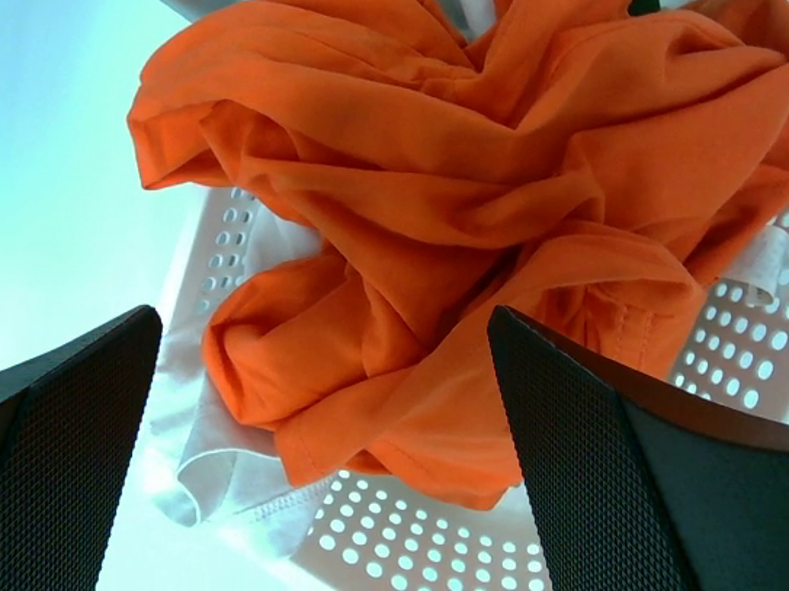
From this vantage point, how far off is the orange t-shirt near [440, 172]? (Unit: meters) A rough figure will do. Number only. 0.18
L/R offset to the orange t-shirt near [440, 172] from the tips? (Unit: meters) A rough figure will do. Number only. Count left as positive. -0.04
Determine whether the white basket near [731, 331] is within 0.37 metres of the end-effector fingertips. yep
